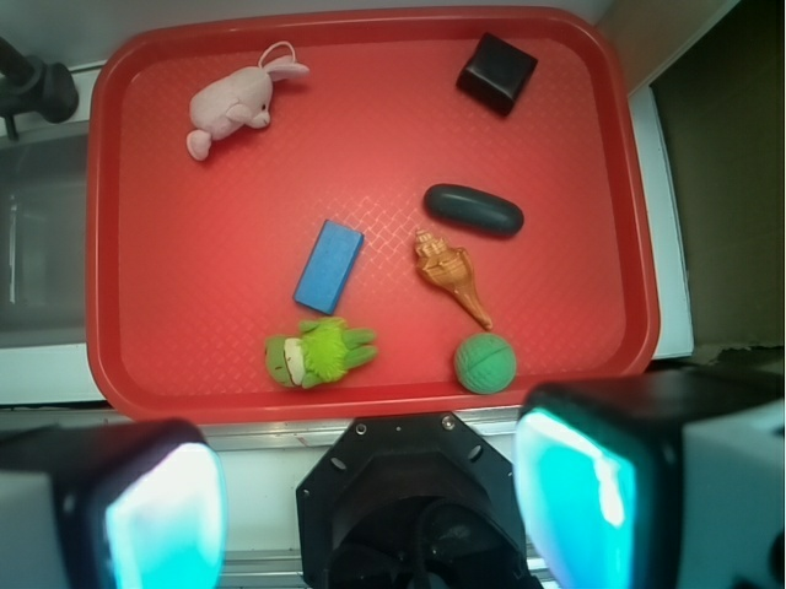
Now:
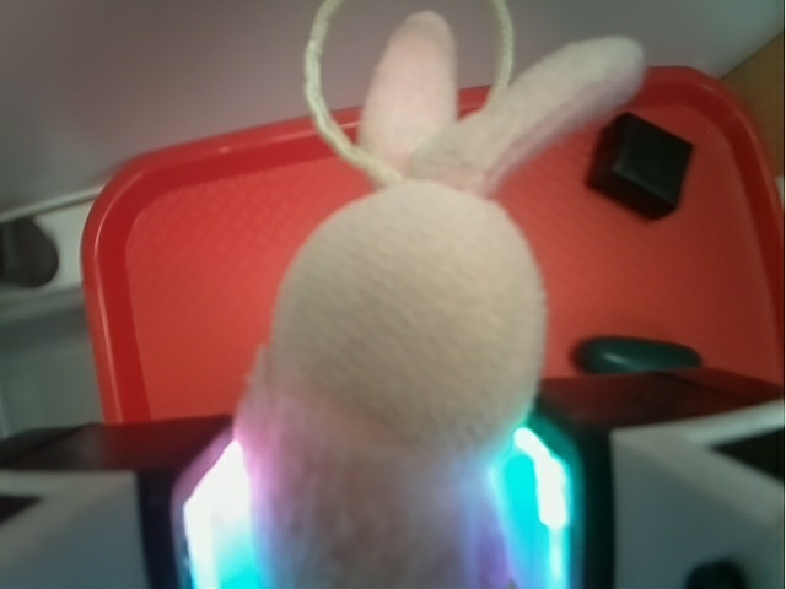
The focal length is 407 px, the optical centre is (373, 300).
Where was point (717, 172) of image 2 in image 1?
[571, 91]
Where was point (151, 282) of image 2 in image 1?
[136, 119]
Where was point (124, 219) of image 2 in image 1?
[127, 76]
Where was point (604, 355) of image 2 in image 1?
[442, 194]
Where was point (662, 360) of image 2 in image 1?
[484, 206]
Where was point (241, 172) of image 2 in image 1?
[210, 52]
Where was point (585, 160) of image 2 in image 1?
[459, 69]
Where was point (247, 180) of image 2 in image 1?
[213, 59]
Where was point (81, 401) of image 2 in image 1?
[74, 196]
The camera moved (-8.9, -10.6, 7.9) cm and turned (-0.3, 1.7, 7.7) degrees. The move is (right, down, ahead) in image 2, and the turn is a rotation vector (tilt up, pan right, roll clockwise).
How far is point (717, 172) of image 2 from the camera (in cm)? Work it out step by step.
Match in image 1: (571, 91)
Lens distortion: too large to triangulate
Depth ≈ 23.0 cm
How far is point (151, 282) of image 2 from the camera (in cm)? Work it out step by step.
Match in image 1: (136, 119)
Lens distortion: too large to triangulate
Depth ≈ 21.6 cm
